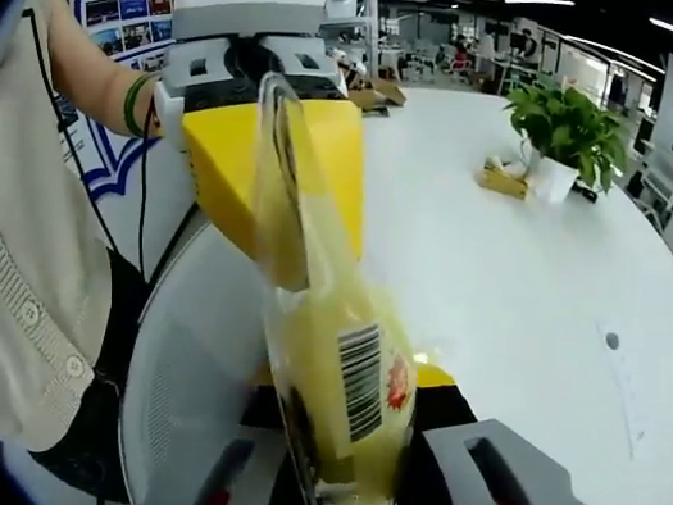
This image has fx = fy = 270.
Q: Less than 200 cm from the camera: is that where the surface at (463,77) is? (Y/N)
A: N
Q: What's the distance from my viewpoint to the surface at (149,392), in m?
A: about 0.224 m
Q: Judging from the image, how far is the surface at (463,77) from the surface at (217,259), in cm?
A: about 622.4 cm
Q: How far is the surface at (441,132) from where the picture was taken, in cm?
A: about 89.9 cm
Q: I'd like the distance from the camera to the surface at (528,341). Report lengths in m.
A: about 0.335 m
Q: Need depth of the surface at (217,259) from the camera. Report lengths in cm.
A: about 36.0 cm
